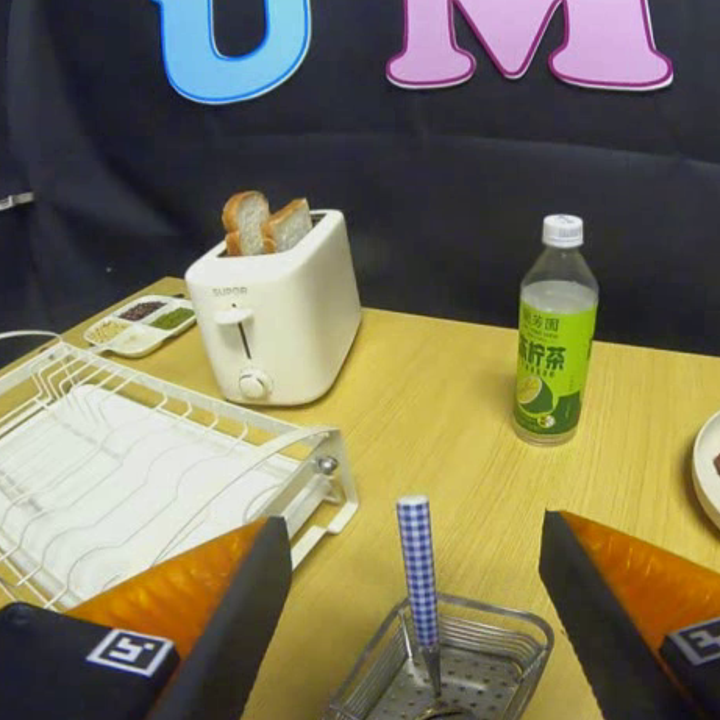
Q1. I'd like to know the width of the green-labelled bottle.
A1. 0.054 m

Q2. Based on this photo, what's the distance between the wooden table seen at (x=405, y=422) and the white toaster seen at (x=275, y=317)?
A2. 0.155 m

